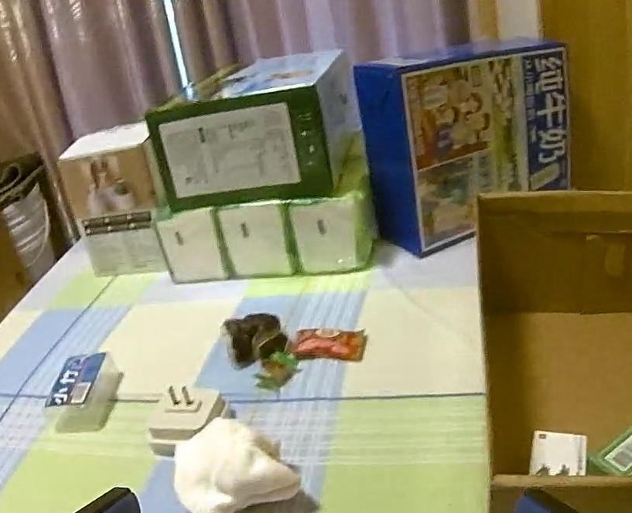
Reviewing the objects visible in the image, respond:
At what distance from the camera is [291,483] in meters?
0.370

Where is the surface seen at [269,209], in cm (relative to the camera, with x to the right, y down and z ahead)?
(-5.3, -5.4, 66.1)

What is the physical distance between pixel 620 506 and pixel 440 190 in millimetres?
489

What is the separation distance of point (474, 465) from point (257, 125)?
0.414 m

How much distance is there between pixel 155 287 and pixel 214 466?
15.44 inches

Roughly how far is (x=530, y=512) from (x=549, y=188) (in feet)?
2.368

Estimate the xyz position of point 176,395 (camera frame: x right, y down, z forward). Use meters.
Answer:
(-0.121, 0.118, 0.481)

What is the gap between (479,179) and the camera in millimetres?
688

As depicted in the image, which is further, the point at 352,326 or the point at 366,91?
the point at 366,91

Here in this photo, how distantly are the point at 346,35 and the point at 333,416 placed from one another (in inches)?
51.19

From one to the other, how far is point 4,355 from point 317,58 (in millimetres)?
557

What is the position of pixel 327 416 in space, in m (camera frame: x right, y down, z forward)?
(0.010, 0.134, 0.473)

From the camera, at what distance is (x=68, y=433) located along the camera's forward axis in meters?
0.503

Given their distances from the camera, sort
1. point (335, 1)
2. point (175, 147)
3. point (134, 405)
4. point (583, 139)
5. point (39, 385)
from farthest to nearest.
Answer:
point (335, 1), point (583, 139), point (175, 147), point (39, 385), point (134, 405)

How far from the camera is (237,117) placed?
2.036 ft

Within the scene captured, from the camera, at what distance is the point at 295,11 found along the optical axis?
4.992 feet

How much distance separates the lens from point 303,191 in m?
0.651

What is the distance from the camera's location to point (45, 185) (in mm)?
1748

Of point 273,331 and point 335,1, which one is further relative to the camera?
point 335,1

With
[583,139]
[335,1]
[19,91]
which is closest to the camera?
[583,139]

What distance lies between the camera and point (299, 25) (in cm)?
153.6

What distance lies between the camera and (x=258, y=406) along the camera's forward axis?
49.9 cm

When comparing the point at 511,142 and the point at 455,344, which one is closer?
the point at 455,344
